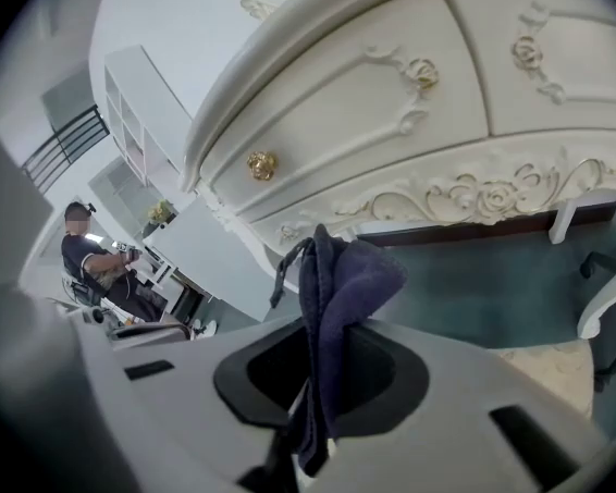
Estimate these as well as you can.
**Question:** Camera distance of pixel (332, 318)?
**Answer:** It's about 0.084 m away.

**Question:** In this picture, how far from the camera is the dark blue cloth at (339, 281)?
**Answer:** It's roughly 0.096 m from the lens.

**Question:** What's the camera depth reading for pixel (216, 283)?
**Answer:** That's 0.832 m.

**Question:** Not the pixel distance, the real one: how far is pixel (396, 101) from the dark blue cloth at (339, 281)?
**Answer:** It's about 0.138 m.

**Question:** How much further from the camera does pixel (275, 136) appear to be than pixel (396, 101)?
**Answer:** The gap is 0.059 m.

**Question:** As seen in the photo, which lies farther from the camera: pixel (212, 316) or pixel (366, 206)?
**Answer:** The more distant is pixel (212, 316).

